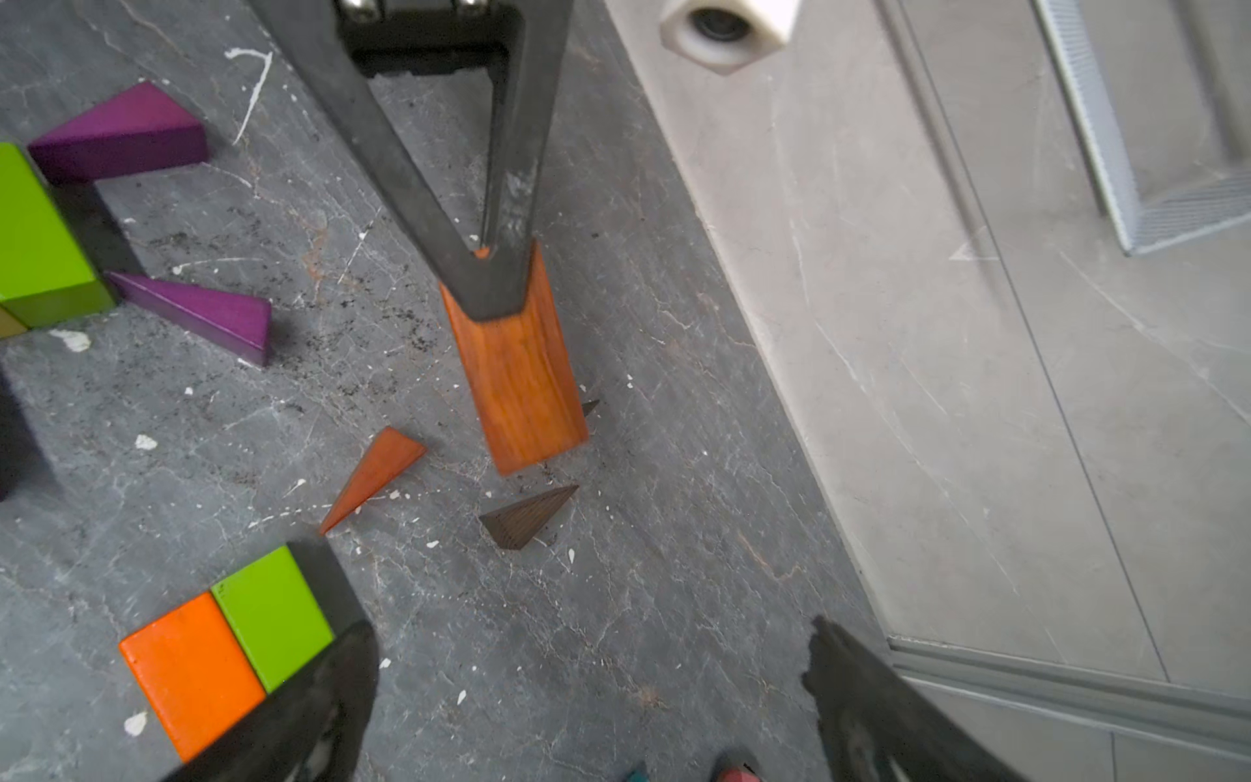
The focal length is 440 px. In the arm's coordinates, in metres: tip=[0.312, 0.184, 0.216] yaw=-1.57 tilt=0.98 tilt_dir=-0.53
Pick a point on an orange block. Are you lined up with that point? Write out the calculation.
Orange block: pixel (184, 655)
Spot straight below the gripper: (388, 584)
Offset right in the picture ≈ -0.079 m
Offset up in the picture ≈ -0.022 m
Picture right, in the arm's axes = (cos(yaw), sin(yaw)) = (cos(-1.57), sin(-1.57)) = (0.001, -1.000)
Picture up, in the arm's axes = (-sin(yaw), cos(yaw)) = (1.000, 0.001)
Move = offset right · picture right + offset up · picture up = -0.079 · (0.001, -1.000) + (-0.022) · (1.000, 0.001) = (-0.022, 0.079) m
Target = tip + move = (0.312, 0.184) + (-0.022, 0.079) = (0.290, 0.263) m
Length of the move = √((-0.022)² + 0.079²) = 0.082 m
Lined up (within 0.02 m)? 0.082 ≥ 0.02, so no
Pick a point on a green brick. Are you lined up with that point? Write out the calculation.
Green brick: pixel (267, 601)
Spot straight below the gripper: (388, 584)
Offset right in the picture ≈ -0.056 m
Offset up in the picture ≈ -0.004 m
Picture right, in the arm's axes = (cos(yaw), sin(yaw)) = (cos(-1.57), sin(-1.57)) = (0.001, -1.000)
Picture up, in the arm's axes = (-sin(yaw), cos(yaw)) = (1.000, 0.001)
Move = offset right · picture right + offset up · picture up = -0.056 · (0.001, -1.000) + (-0.004) · (1.000, 0.001) = (-0.004, 0.056) m
Target = tip + move = (0.312, 0.184) + (-0.004, 0.056) = (0.308, 0.240) m
Length of the move = √((-0.004)² + 0.056²) = 0.056 m
Lined up (within 0.02 m)? 0.056 ≥ 0.02, so no
